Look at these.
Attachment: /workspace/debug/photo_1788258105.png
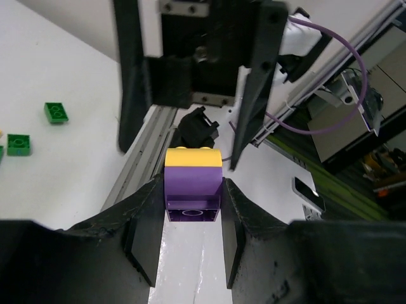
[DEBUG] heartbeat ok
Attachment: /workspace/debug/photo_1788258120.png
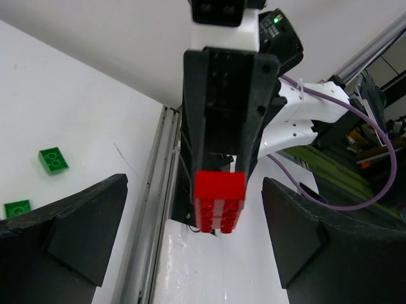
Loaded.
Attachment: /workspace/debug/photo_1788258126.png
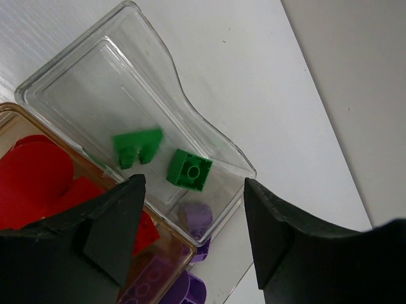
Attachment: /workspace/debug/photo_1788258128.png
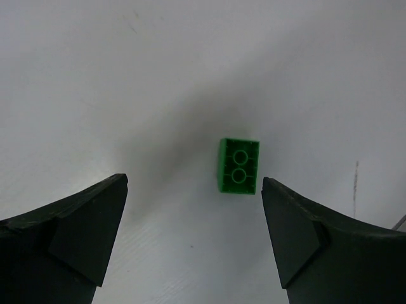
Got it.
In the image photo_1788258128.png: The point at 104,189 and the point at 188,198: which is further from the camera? point at 188,198
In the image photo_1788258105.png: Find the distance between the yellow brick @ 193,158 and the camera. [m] 0.142
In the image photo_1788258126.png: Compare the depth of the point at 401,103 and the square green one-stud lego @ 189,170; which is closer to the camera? square green one-stud lego @ 189,170
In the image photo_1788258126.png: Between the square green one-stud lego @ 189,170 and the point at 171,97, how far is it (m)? 0.070
